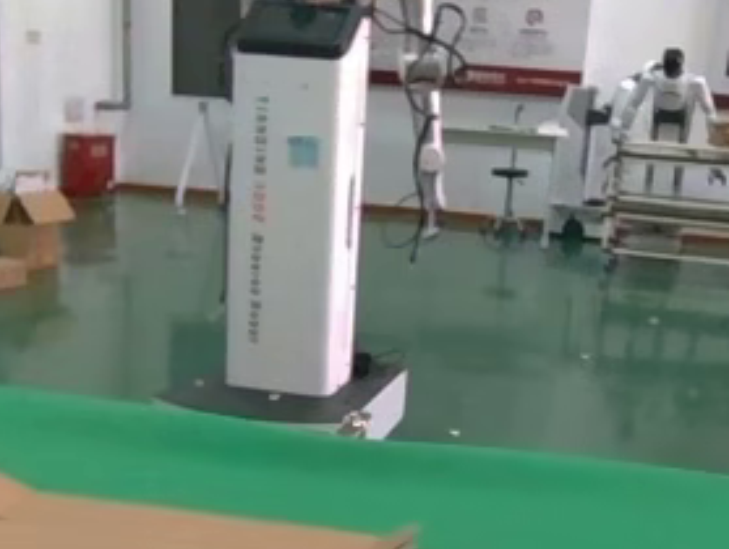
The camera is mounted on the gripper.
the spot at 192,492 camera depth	0.723 metres
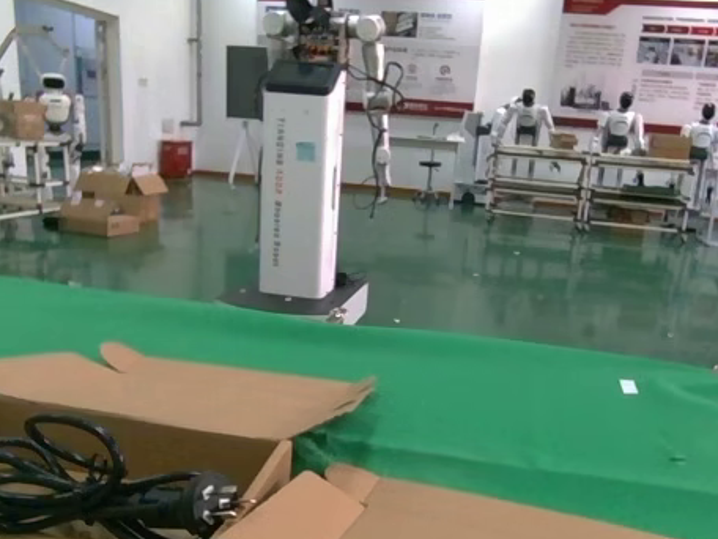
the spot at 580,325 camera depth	3.298 metres
